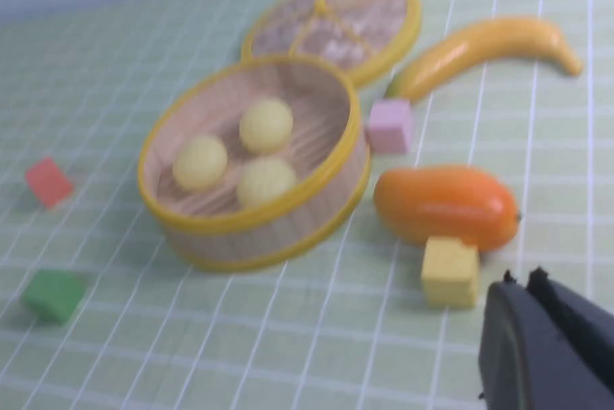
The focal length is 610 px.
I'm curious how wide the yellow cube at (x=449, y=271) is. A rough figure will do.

0.04 metres

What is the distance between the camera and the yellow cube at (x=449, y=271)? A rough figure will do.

0.42 metres

